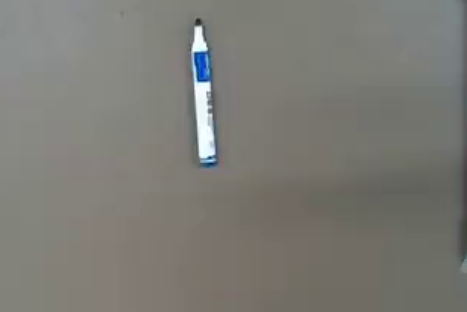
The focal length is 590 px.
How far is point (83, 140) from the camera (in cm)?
56.5
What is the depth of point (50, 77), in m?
0.557
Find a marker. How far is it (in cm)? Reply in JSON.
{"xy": [199, 47], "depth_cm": 53.6}
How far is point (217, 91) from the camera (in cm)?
55.2
